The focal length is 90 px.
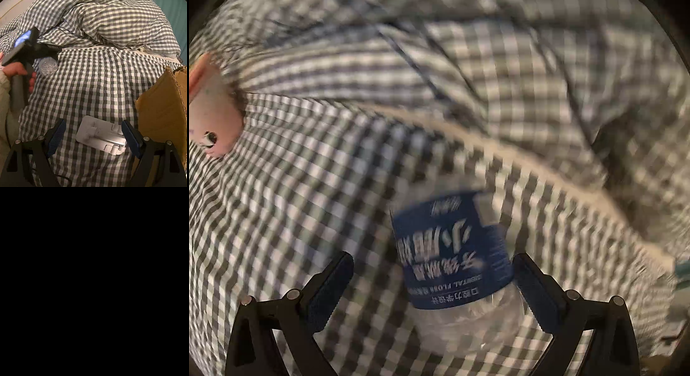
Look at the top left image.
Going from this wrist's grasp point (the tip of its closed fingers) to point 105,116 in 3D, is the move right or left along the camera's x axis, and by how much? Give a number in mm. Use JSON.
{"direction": "right", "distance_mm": 24}

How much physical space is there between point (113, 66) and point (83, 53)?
13.0 cm

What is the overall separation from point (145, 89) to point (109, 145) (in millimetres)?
173

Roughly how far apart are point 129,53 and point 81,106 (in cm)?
24.8

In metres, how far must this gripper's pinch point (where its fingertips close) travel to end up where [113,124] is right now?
0.072

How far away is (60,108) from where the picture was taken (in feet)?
0.698

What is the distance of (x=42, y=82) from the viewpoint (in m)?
0.256

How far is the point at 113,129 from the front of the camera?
0.172 metres

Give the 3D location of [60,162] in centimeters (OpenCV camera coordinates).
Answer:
(-7.5, 15.5, 14.3)

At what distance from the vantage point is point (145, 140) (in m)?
0.067

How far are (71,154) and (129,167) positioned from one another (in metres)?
0.131

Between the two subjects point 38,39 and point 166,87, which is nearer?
point 166,87

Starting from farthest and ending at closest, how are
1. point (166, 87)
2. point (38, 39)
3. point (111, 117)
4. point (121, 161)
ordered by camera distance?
point (38, 39)
point (111, 117)
point (121, 161)
point (166, 87)

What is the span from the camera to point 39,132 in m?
0.180

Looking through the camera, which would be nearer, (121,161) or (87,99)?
(121,161)

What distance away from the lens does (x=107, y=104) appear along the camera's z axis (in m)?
0.211

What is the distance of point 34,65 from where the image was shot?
0.309 metres

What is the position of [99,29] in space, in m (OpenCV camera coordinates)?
(0.018, -0.213, 0.239)

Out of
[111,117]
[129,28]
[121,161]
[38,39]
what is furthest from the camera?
[38,39]

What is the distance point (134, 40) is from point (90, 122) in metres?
0.308

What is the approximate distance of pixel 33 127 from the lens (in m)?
0.185

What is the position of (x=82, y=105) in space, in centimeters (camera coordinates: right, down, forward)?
(-2.7, 2.8, 21.4)

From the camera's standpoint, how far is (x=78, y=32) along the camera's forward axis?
29.8 cm

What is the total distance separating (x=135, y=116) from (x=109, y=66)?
17.0 cm

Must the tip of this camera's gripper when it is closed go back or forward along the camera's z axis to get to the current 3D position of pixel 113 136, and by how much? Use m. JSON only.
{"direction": "forward", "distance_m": 0.030}

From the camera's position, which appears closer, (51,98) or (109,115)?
(109,115)

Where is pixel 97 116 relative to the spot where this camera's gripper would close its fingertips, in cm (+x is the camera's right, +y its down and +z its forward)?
(0.7, 1.1, 7.2)
